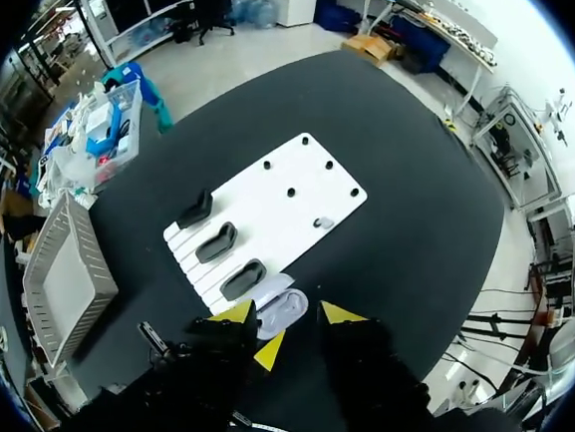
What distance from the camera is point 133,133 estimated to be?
46.6 cm

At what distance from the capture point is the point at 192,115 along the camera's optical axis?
0.38m

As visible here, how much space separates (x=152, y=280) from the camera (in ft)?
0.92

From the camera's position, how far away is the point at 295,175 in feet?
1.09

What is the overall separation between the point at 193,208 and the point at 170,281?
124mm

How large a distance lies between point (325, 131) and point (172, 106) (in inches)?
62.78

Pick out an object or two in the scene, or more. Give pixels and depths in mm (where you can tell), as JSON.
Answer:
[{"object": "small earbud", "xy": [323, 222], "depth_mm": 281}, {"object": "case", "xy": [293, 302], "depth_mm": 149}, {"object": "box", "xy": [64, 277]}]

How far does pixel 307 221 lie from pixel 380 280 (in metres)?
0.15

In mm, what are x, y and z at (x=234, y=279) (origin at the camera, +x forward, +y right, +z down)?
(257, -68, 82)

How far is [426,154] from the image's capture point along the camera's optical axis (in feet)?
1.23

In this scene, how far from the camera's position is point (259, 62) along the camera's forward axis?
1.54m

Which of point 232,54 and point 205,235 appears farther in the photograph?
point 232,54

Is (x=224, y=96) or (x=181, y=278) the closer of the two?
(x=181, y=278)

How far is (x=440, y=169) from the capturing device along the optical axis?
367 mm

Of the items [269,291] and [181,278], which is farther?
[181,278]

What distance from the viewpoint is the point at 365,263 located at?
0.995 feet

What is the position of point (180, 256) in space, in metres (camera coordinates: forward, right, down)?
(0.286, -0.162, 0.061)

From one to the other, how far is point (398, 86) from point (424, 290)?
1.693 feet
